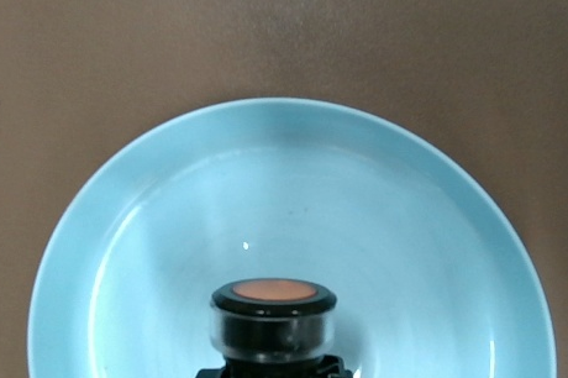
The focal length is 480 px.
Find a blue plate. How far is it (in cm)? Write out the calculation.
Pixel: (322, 193)
Endpoints: (42, 262), (543, 297)
Apparent size = √((543 − 42)² + (297 − 262)²) = 502 px
Real size ≈ 17.5 cm
Depth = focal length × real size / apparent size = 480 × 17.5 / 502 = 16.7 cm
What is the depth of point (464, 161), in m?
0.171
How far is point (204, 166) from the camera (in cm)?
17.5
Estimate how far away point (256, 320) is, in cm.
12.5
